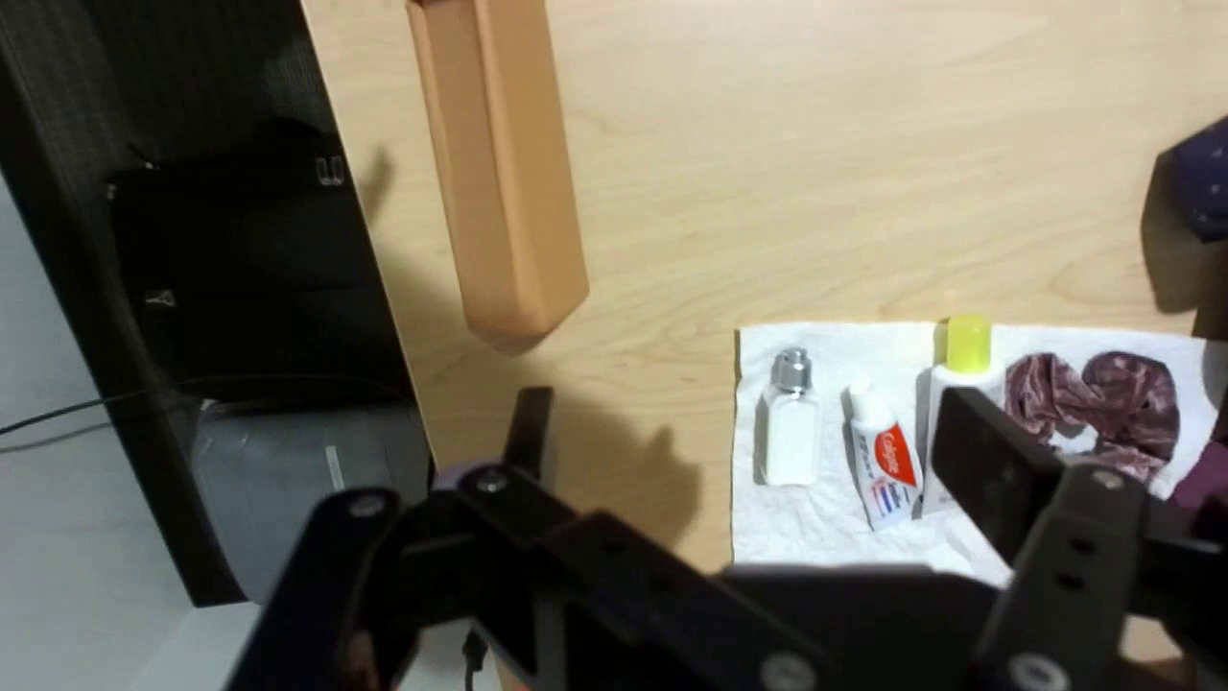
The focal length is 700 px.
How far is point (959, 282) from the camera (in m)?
0.390
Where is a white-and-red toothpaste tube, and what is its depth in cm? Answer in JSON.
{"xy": [885, 462], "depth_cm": 40.8}
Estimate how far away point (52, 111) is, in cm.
102.3
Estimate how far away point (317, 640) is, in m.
0.082
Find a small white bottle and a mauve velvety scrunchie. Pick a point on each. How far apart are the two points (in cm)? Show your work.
Small white bottle: pixel (792, 437), depth ~ 41.8 cm
Mauve velvety scrunchie: pixel (1142, 385), depth ~ 38.6 cm
Gap in the image plane ~ 18.6 cm
Depth gap = 41.8 - 38.6 = 3.2 cm
Total distance = sqrt(gap in the image plane**2 + depth gap**2) = sqrt(18.6**2 + 3.2**2) = 18.9 cm
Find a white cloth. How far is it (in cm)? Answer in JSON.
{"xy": [807, 532], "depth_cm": 44.1}
